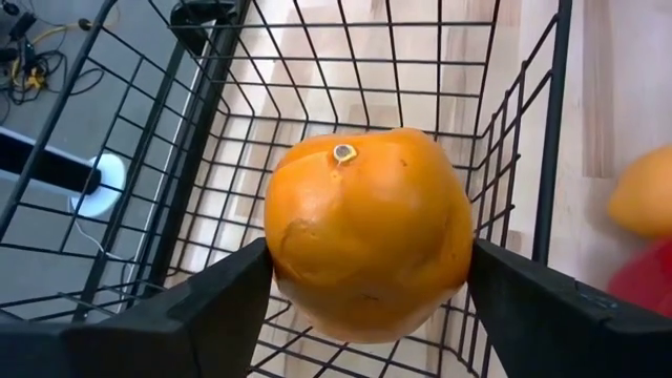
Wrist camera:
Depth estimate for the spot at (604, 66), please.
approximately 0.247 m
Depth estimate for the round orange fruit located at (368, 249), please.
approximately 0.082 m
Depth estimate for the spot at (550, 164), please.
approximately 0.122 m
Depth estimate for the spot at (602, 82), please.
approximately 0.244 m
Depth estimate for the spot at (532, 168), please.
approximately 0.241 m
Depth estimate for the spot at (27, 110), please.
approximately 1.865 m
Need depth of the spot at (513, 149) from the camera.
approximately 0.158 m
